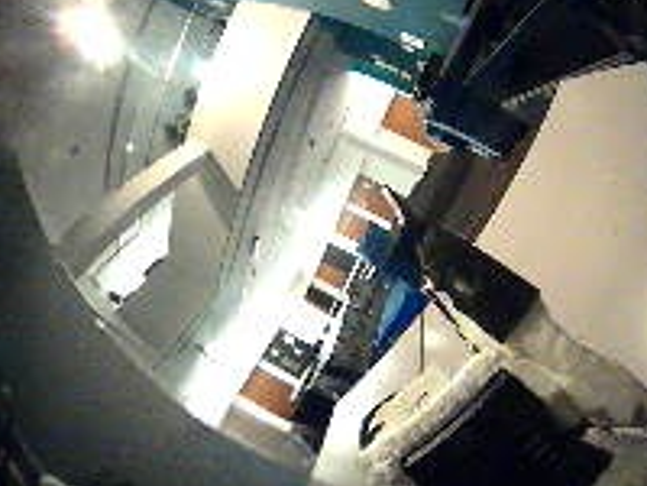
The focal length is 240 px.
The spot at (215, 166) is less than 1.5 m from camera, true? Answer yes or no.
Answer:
no
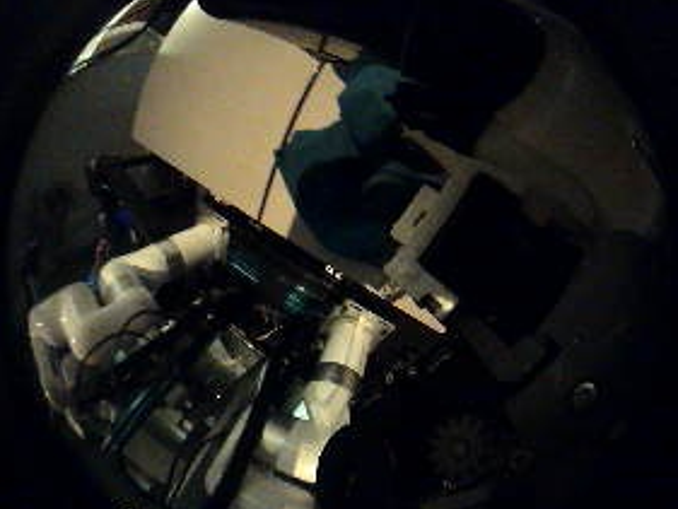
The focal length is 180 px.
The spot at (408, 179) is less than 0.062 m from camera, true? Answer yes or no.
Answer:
no
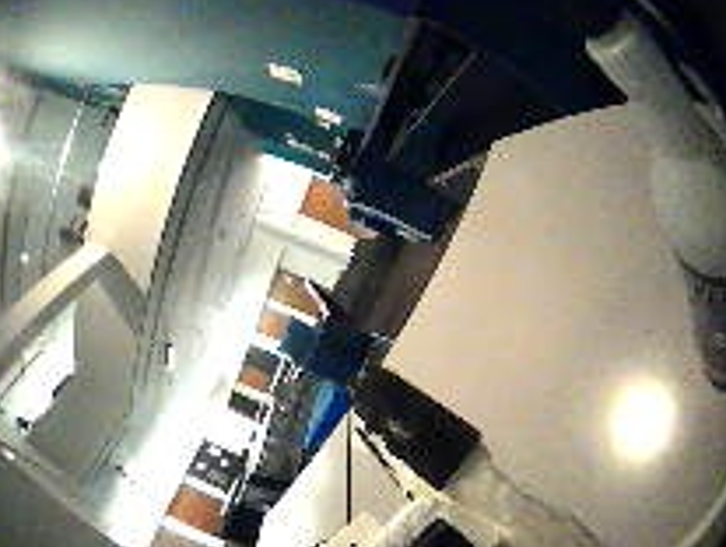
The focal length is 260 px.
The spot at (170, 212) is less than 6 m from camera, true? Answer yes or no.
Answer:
yes
